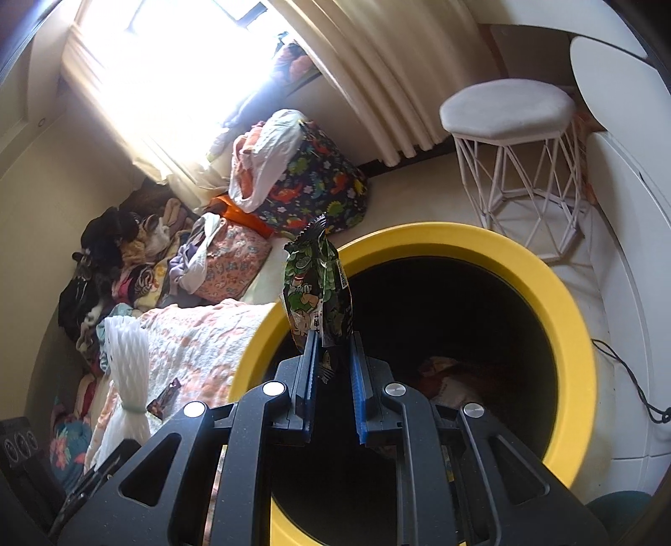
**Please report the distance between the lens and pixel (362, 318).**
around 10.2 inches

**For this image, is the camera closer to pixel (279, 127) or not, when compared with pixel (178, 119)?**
yes

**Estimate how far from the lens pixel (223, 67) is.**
around 44.2 inches

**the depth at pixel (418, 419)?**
around 2.5 inches

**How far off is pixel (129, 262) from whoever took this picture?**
around 53.2 inches

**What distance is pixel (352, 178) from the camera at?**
around 45.3 inches

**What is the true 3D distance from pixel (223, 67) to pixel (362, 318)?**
around 69.7 inches

